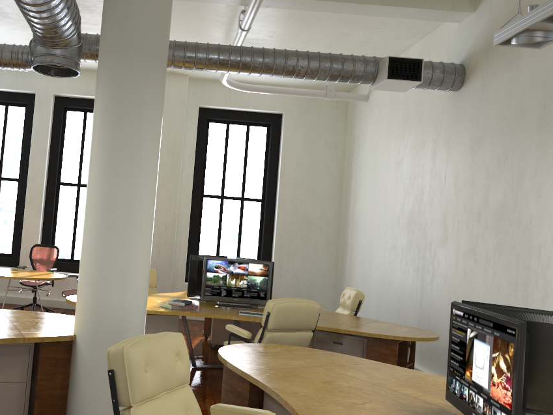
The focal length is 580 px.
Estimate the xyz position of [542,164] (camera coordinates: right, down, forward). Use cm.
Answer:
(231, -38, 578)

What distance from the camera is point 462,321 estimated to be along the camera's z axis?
10.0ft

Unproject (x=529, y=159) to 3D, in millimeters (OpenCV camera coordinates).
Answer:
(2271, -446, 5957)

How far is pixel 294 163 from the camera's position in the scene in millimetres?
11020

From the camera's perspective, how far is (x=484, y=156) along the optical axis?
6697 mm

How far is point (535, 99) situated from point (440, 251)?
84.5 inches

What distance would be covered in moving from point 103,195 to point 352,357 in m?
2.13

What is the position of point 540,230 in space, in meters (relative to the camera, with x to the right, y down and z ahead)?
(2.26, 0.20, 5.73)

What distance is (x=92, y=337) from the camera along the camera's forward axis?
383 centimetres

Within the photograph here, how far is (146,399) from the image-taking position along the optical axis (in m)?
2.56

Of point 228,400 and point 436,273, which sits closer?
point 228,400

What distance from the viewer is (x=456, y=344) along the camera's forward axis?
3.10m

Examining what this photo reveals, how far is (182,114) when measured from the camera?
10391 mm

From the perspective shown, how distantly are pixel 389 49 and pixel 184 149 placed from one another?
12.7 ft

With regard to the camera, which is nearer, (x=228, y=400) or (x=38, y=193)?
(x=228, y=400)

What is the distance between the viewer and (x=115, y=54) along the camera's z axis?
156 inches

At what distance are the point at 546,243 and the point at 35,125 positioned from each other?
323 inches

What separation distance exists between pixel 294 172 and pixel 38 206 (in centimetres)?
479

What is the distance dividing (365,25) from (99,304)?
5.61 meters

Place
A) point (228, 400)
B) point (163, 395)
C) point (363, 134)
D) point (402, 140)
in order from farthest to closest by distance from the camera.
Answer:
point (363, 134) → point (402, 140) → point (228, 400) → point (163, 395)

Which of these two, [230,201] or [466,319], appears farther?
[230,201]

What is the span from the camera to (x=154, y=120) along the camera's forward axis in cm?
407

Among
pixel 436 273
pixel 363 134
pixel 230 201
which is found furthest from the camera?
pixel 230 201
